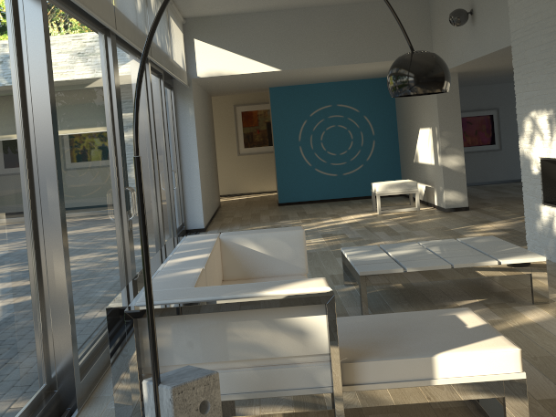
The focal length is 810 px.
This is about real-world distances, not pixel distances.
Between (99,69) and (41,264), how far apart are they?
1.87 meters

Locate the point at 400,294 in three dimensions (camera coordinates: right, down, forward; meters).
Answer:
(0.90, 0.63, 6.12)

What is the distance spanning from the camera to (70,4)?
4.53m

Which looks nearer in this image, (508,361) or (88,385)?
(508,361)

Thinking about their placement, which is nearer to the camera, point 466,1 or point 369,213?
point 466,1

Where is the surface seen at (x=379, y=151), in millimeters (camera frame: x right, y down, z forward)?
(1855, -1045, 14958)

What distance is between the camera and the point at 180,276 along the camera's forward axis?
3584 mm

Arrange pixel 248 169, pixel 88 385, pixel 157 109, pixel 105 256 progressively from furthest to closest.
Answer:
pixel 248 169, pixel 157 109, pixel 105 256, pixel 88 385

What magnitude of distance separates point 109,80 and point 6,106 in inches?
81.6

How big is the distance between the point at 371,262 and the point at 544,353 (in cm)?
166

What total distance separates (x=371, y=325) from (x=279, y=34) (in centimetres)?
828

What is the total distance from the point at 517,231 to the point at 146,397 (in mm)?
7119

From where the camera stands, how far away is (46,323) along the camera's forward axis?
12.7 ft

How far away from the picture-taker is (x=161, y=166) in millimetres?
8886

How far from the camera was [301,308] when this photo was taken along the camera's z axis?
10.1 feet

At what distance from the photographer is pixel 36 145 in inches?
150

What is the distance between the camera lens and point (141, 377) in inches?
120

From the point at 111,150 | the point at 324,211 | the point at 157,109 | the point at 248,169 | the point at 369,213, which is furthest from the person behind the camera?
the point at 248,169

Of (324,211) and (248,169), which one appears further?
(248,169)

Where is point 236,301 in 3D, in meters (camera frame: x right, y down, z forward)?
(-0.16, 0.34, 2.99)

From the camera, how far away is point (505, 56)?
9281 mm

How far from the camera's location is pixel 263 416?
3.66 metres

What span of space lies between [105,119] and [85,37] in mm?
650
